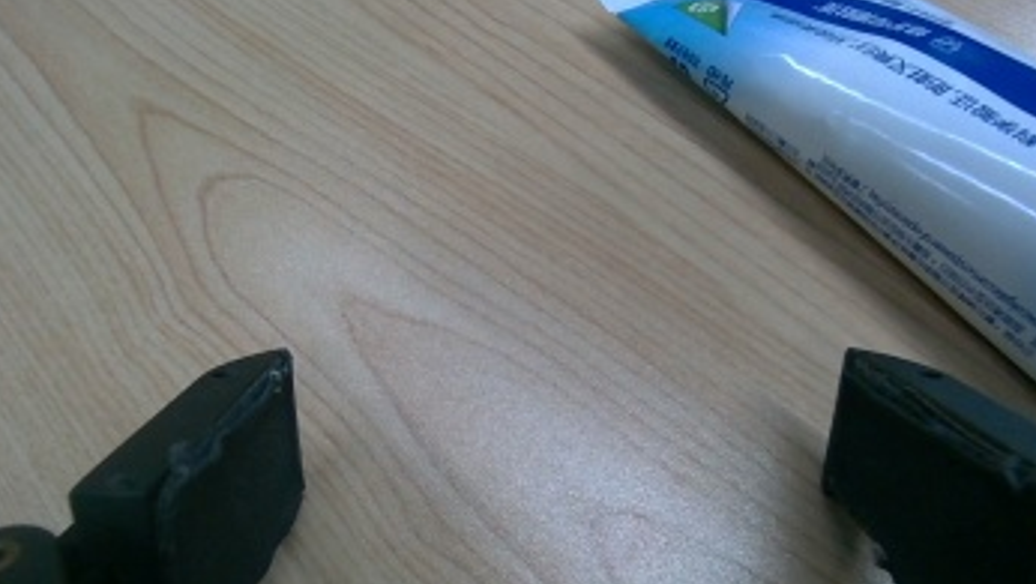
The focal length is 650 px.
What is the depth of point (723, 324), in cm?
11.5
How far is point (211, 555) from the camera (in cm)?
6.6
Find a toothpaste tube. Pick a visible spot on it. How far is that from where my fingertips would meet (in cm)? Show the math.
Where the fingertips would meet: at (556, 384), depth ≈ 11.2 cm
Toothpaste tube: at (974, 160), depth ≈ 10.0 cm
Forward = object depth − fingertip depth = 10.0 − 11.2 = -1.2 cm
Right of the fingertips ≈ 6.4 cm
Down from the fingertips ≈ -3.6 cm
Total distance = √(forward² + right² + down²) = √((-1.2)² + 6.4² + (-3.6)²) = 7.4 cm
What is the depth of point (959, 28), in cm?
11.7
